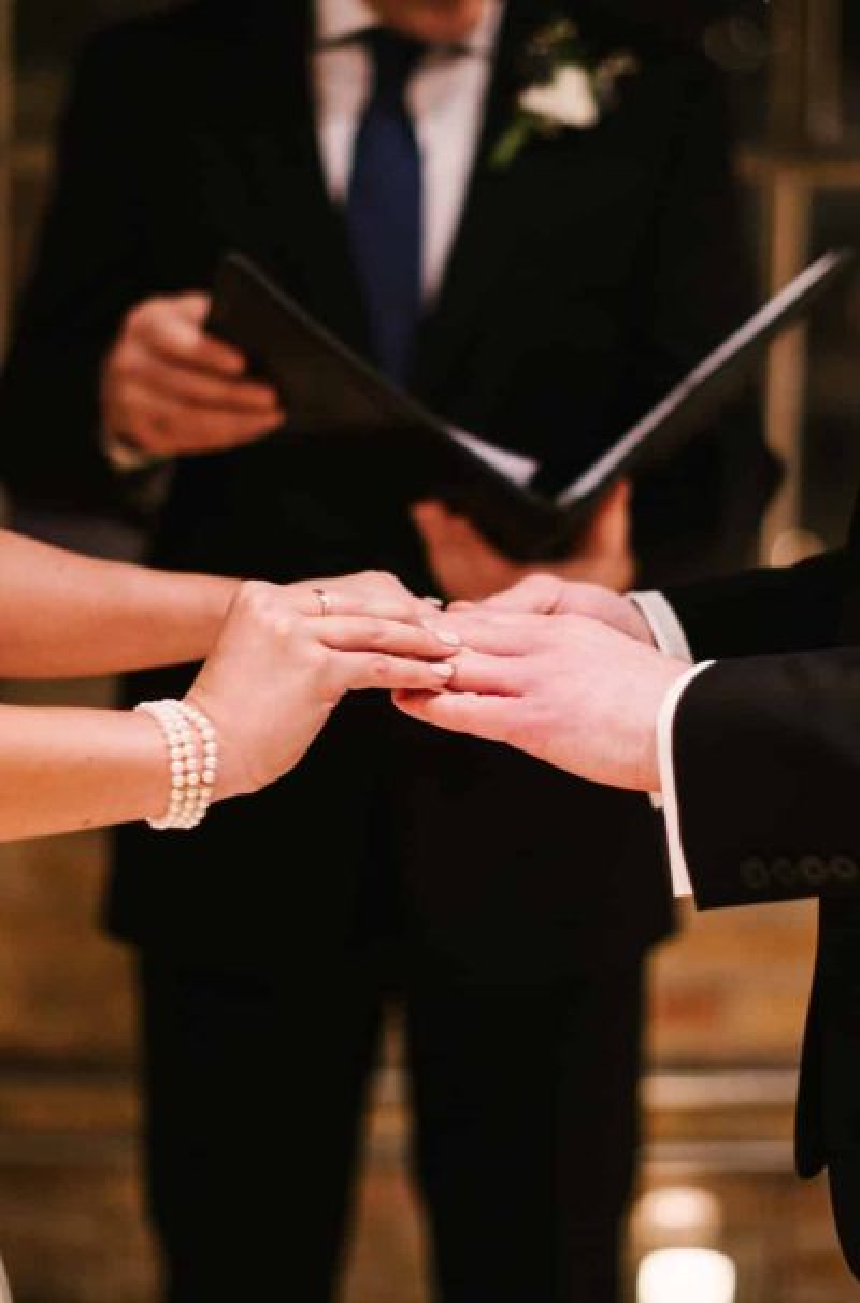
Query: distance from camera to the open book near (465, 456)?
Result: 190 cm
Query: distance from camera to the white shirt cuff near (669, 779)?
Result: 157 cm
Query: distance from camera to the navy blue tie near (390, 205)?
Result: 200 cm
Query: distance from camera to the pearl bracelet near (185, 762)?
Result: 155 cm
